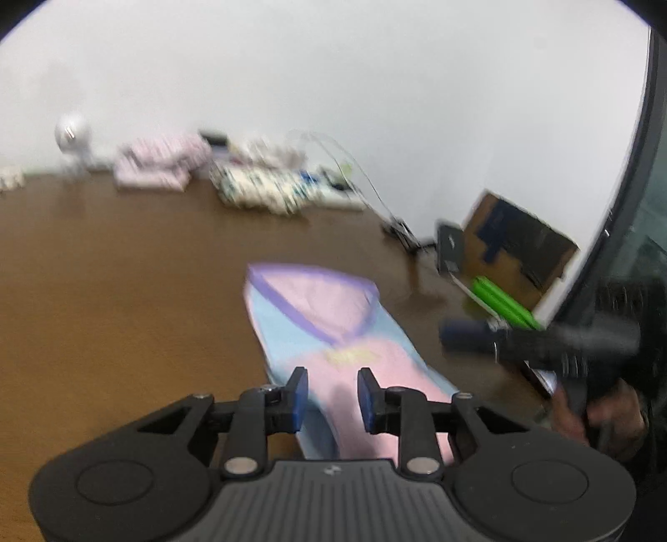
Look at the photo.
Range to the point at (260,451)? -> 6.5 cm
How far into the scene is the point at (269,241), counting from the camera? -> 42.5 cm
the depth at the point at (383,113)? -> 78.9 cm
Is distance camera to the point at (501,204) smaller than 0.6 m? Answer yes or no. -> no
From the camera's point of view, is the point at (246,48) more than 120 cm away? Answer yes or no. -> no
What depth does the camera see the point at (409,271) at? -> 50.3 cm
